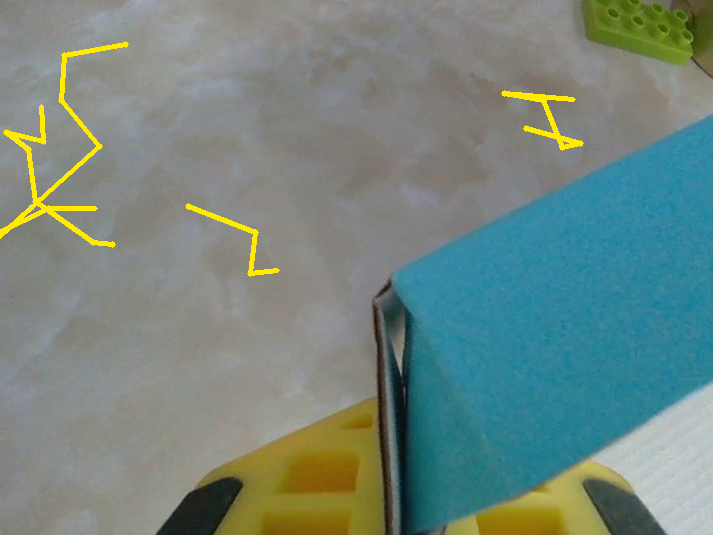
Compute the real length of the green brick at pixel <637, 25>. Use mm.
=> 66 mm
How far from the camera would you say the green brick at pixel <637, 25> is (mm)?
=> 279 mm
